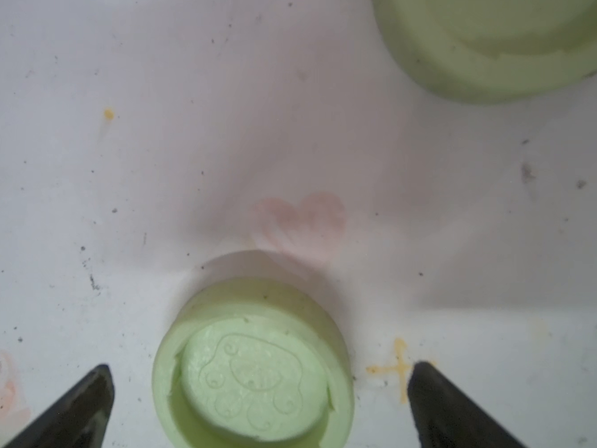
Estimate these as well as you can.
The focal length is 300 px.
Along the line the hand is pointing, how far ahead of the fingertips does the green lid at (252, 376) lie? 0.7 in
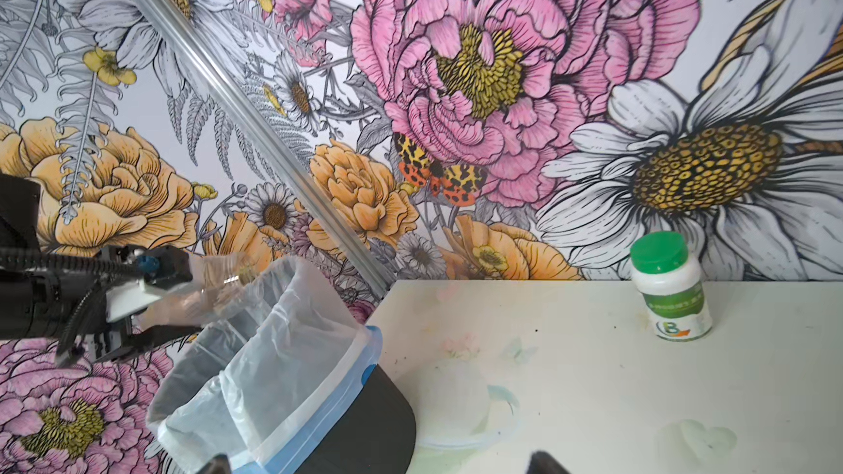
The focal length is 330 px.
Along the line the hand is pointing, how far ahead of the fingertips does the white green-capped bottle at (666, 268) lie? 8.0 in
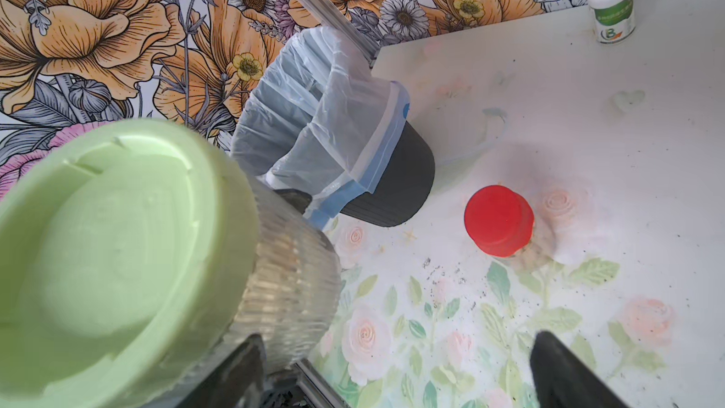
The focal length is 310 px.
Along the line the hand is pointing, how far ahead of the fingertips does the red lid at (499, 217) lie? 8.2 in
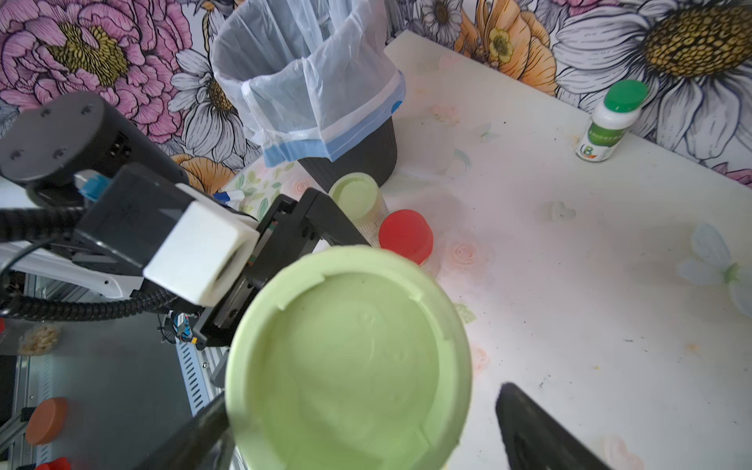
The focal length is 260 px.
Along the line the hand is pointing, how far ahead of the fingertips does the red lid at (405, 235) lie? 9.6 in
